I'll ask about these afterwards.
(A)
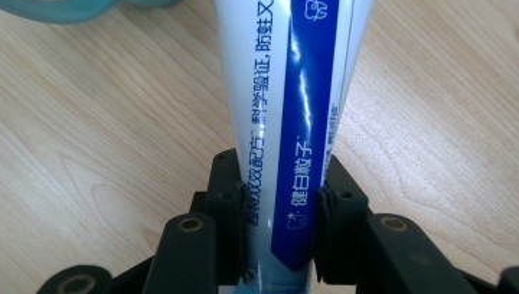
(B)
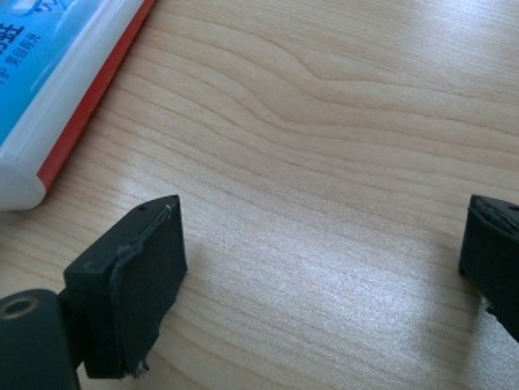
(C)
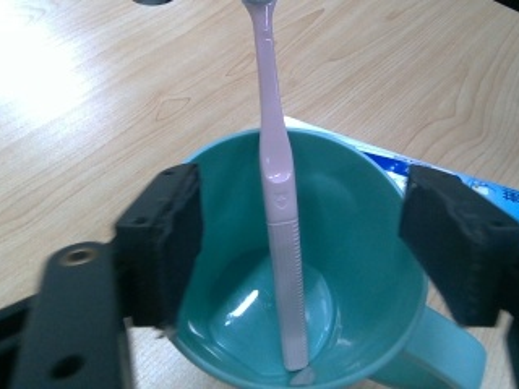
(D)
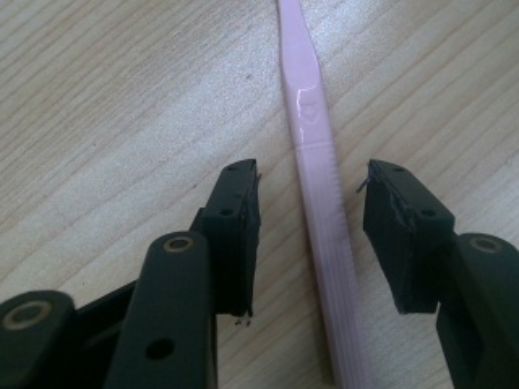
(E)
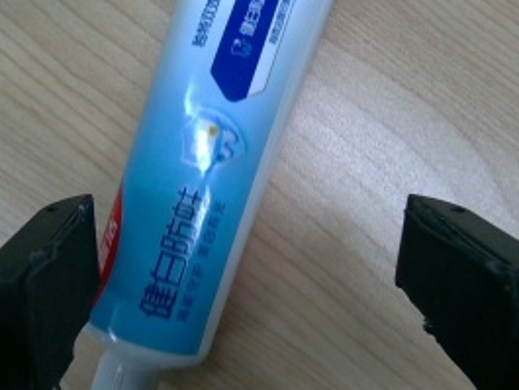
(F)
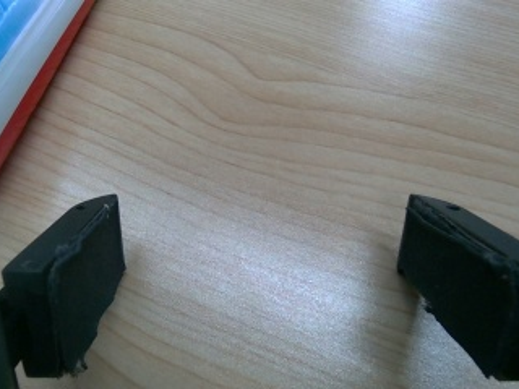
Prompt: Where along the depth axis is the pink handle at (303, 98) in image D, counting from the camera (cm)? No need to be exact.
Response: around 11 centimeters

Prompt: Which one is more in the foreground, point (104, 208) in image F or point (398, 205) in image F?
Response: point (104, 208) in image F

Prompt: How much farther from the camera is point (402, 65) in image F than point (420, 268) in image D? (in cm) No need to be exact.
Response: 8 centimeters

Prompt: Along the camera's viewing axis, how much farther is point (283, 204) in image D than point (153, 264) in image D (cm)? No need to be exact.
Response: around 5 centimeters

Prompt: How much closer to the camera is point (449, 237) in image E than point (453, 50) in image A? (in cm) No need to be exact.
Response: 10 centimeters

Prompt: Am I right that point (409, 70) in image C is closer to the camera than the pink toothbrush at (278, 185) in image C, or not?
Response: no

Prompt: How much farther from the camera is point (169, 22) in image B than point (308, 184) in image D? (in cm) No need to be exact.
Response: 5 centimeters

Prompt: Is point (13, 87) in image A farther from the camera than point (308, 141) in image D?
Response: yes

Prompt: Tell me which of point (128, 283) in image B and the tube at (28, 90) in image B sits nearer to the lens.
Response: point (128, 283) in image B

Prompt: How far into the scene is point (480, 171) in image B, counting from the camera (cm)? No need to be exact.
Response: around 11 centimeters

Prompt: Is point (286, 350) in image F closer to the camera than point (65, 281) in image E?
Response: no

